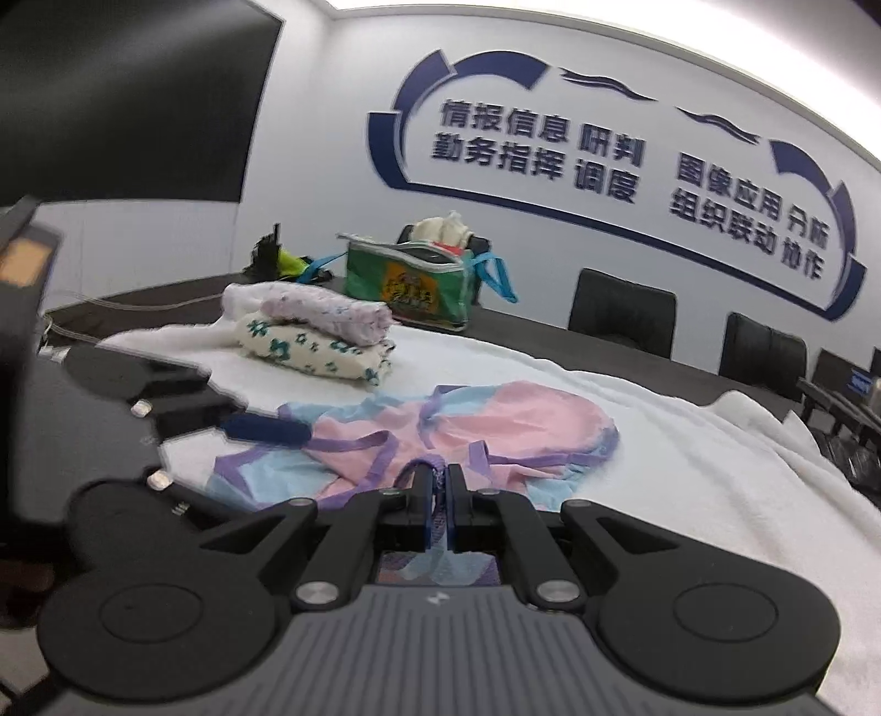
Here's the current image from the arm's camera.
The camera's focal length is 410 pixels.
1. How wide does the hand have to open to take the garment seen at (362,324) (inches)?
2.0 in
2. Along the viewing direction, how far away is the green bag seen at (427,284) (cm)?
81.5 cm
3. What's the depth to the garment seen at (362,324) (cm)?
47.3 cm
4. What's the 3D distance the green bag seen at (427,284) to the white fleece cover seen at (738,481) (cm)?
65.2 cm
